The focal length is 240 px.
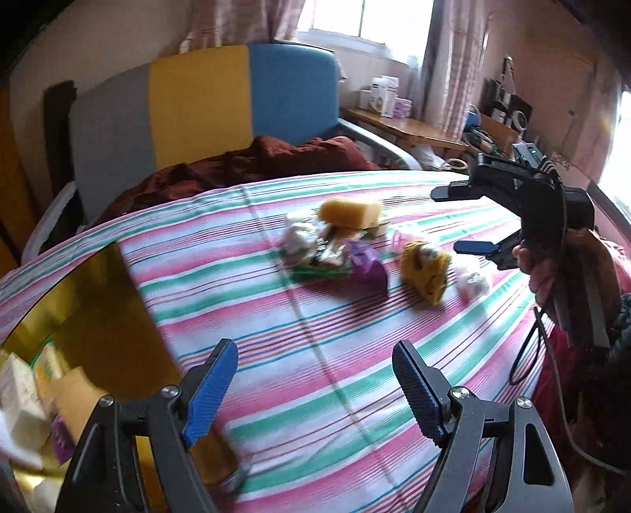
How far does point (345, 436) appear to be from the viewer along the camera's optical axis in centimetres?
16.0

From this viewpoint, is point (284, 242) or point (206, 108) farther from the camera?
point (206, 108)

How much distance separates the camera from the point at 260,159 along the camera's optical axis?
25.47 inches

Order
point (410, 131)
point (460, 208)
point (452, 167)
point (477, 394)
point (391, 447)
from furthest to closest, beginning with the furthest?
point (452, 167)
point (410, 131)
point (460, 208)
point (477, 394)
point (391, 447)

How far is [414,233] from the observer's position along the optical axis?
31.1cm

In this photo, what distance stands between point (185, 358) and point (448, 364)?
0.855ft

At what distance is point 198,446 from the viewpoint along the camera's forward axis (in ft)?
0.47

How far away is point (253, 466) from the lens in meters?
0.14

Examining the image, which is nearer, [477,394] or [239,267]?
[477,394]

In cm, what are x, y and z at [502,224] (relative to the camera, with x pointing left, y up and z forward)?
(-46.2, 12.6, 45.2)

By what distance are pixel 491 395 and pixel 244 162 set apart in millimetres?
782

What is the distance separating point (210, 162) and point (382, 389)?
82.3cm

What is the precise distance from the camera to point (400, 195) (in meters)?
0.45

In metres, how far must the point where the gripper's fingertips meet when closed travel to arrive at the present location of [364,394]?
0.10

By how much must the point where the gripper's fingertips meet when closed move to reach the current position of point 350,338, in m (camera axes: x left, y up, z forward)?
(-0.036, -0.025, 0.097)

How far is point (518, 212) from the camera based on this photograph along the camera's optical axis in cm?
16.7

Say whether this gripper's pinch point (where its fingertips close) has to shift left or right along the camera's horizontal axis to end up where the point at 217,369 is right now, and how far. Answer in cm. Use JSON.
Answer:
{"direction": "left", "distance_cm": 4.0}

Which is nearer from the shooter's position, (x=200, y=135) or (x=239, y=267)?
(x=239, y=267)

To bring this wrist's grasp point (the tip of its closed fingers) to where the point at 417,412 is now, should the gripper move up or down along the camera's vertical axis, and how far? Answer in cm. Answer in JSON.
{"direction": "down", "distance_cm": 1.9}

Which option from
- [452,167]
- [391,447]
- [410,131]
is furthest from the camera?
[452,167]

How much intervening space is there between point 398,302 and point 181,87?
0.94 meters

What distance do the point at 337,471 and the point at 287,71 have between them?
1091 mm

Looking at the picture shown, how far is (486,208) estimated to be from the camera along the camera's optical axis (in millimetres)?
494

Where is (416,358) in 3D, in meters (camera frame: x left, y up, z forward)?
(-0.045, -0.036, 0.094)

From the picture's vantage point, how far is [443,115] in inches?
44.35

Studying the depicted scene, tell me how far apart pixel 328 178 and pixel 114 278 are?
0.42m

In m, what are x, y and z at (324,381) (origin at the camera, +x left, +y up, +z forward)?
(-0.009, -0.091, 0.194)
